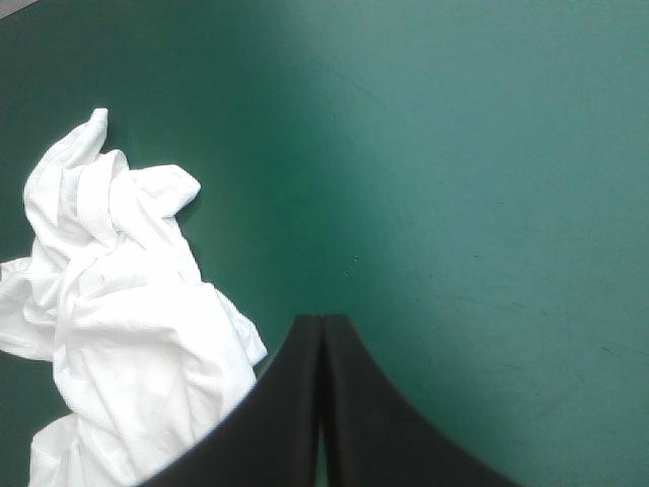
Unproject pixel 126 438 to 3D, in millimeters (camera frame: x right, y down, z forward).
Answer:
(-135, 153, 352)

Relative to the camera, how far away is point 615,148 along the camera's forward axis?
357 millimetres

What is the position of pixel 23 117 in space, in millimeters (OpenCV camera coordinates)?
(-311, -107, 532)

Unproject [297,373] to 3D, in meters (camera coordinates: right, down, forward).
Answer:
(-0.004, 0.027, 0.088)

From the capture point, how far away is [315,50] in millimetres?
460

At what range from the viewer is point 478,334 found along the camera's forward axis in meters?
0.345

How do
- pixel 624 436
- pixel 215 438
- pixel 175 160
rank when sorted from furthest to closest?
pixel 175 160 > pixel 624 436 > pixel 215 438

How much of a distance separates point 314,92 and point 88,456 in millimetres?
334

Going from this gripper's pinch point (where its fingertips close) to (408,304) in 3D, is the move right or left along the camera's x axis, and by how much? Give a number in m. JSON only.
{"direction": "right", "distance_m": 0.062}

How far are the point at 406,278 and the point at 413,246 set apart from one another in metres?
0.025

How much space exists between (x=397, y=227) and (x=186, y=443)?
0.213 m

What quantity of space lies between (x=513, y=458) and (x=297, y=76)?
0.342 metres

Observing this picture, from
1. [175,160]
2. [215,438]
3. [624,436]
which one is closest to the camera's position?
[215,438]

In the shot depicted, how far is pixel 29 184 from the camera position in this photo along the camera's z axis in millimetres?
458

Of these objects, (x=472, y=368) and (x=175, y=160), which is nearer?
(x=472, y=368)

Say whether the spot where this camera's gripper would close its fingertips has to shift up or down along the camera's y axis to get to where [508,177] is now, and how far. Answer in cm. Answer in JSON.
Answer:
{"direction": "up", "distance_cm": 6.2}

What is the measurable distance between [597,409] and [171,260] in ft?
1.060

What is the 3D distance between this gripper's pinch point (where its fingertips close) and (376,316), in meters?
0.254

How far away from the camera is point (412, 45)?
0.434 m

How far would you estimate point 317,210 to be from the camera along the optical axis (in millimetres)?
407

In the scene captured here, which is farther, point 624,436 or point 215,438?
point 624,436

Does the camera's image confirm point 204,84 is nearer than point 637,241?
No

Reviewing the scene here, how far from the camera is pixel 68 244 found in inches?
17.22

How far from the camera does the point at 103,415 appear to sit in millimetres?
371

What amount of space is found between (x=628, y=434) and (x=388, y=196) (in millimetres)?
217

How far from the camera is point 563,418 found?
0.317 metres

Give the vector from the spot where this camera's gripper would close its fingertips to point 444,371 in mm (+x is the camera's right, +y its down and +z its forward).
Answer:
(83, 73, 224)
